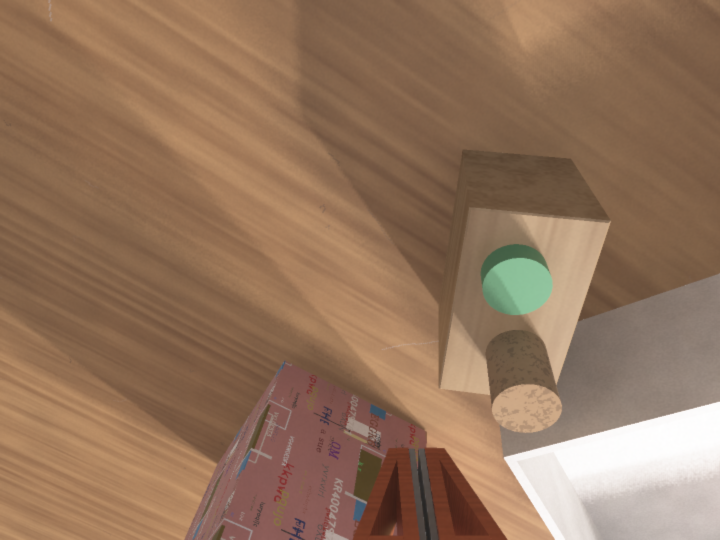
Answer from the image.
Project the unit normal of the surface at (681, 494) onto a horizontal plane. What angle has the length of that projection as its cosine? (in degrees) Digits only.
90

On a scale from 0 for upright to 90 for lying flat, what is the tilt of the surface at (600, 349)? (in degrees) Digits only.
0

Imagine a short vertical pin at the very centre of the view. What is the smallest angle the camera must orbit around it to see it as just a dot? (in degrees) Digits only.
32

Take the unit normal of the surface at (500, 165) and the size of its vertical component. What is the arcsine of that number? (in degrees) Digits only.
0

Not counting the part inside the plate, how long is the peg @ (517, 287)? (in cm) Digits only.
0.7

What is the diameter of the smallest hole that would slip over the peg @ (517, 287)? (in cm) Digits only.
1.8

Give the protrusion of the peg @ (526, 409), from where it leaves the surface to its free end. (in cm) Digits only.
2.2

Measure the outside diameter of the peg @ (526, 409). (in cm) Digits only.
1.8

